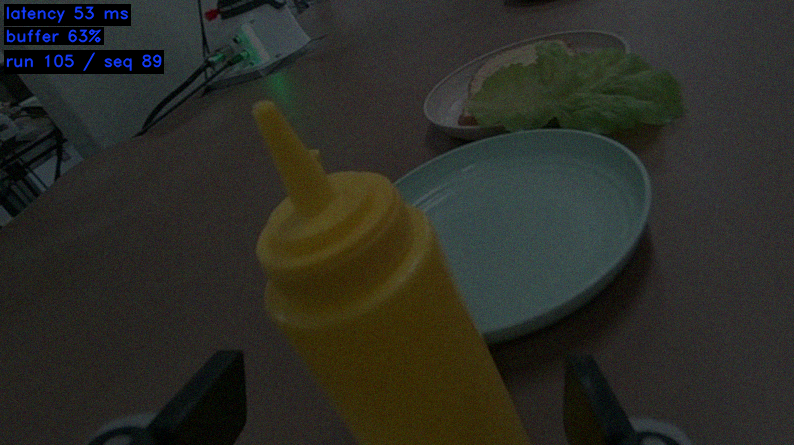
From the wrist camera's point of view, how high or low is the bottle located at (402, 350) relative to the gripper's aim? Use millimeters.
up 20

